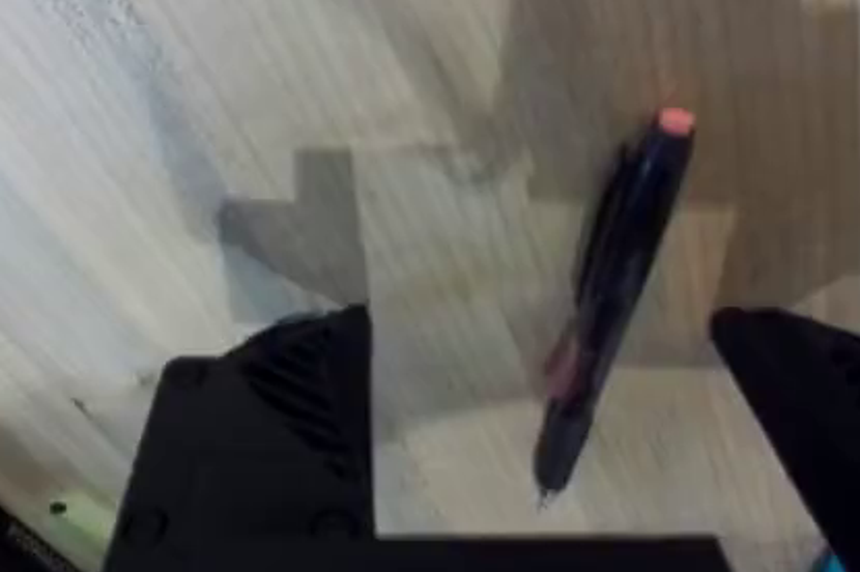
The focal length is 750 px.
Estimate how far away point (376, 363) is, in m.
0.223
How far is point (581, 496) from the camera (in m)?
0.258
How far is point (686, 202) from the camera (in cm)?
18.4
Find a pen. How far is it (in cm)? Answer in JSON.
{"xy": [637, 202], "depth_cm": 17.4}
